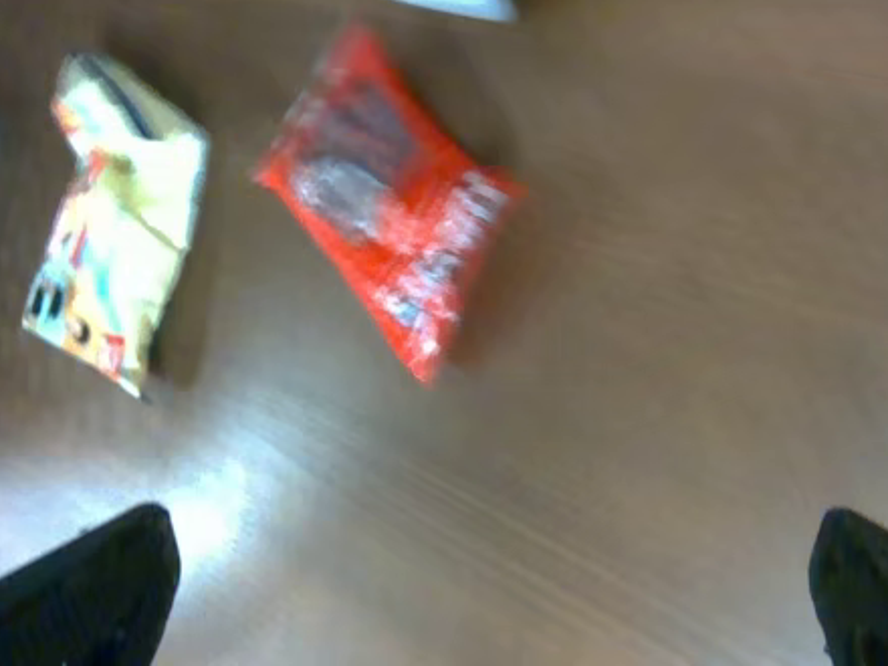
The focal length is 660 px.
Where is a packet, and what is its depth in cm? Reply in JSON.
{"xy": [130, 202], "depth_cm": 41.8}
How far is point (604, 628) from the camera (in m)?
0.317
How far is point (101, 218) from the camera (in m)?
0.416
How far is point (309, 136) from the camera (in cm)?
38.8
